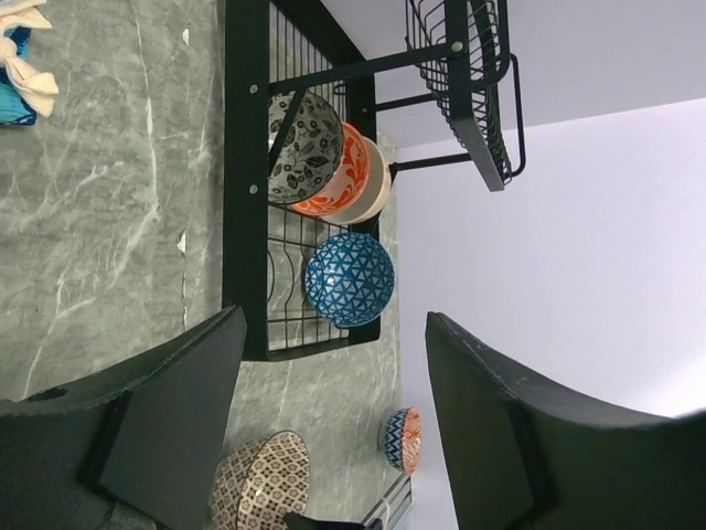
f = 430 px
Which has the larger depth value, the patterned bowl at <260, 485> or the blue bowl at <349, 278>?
the blue bowl

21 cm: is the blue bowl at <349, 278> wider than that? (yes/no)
no

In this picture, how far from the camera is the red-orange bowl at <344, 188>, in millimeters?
488 mm

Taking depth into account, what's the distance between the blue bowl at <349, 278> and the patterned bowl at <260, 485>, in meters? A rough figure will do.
0.26 m

